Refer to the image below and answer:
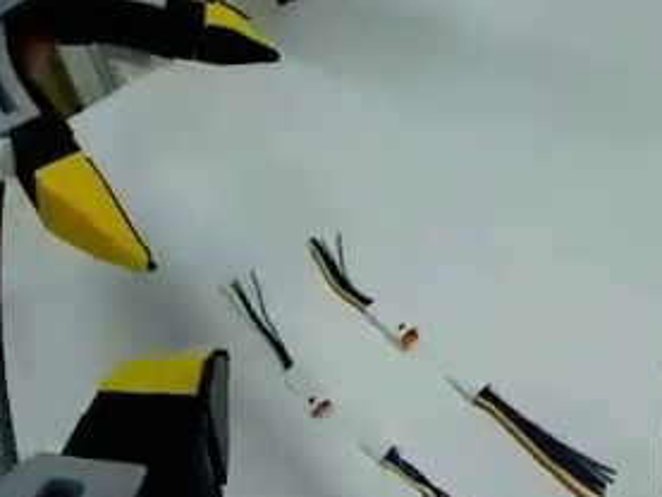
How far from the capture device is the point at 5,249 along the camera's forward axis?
0.39 meters

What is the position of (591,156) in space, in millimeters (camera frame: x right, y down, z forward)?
(157, -52, 273)

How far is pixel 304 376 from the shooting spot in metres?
0.23

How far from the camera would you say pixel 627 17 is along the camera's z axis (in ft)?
1.23

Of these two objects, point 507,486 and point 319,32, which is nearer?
point 507,486

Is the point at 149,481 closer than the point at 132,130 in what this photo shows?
Yes

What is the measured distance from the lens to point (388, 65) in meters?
0.42

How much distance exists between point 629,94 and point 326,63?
0.28 meters

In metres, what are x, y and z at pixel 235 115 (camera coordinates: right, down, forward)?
(-0.087, -0.113, 0.432)

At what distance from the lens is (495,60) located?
0.38m

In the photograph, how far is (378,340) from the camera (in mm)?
237

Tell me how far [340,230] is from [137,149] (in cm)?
24.9

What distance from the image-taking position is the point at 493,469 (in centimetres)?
17.8

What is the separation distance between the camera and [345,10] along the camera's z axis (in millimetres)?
550

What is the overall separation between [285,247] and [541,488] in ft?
0.63

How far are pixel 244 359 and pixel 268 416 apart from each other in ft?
0.12

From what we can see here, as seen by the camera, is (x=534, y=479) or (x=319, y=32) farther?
(x=319, y=32)

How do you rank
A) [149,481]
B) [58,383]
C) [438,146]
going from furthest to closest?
1. [438,146]
2. [58,383]
3. [149,481]

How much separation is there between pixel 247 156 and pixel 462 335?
0.740ft

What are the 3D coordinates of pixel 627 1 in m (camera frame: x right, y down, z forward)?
(0.296, -0.243, 0.400)

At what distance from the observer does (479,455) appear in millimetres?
185

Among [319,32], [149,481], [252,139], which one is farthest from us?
[319,32]

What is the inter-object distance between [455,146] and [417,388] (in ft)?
0.56
